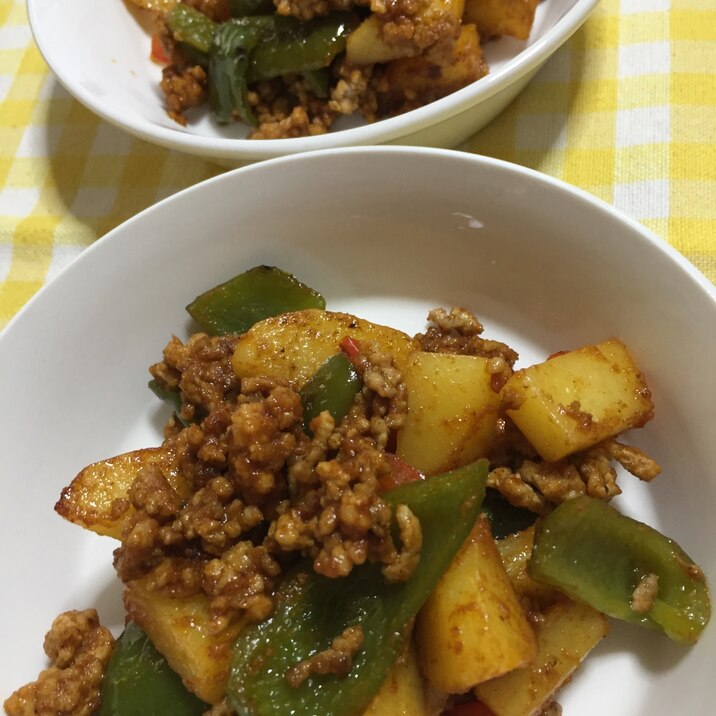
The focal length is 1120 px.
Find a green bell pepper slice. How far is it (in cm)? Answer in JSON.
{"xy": [620, 566], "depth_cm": 22.5}
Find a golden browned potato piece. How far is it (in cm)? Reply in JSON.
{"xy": [310, 343], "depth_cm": 24.9}
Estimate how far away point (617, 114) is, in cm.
30.7
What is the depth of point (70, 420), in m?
0.270
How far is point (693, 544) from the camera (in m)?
0.236
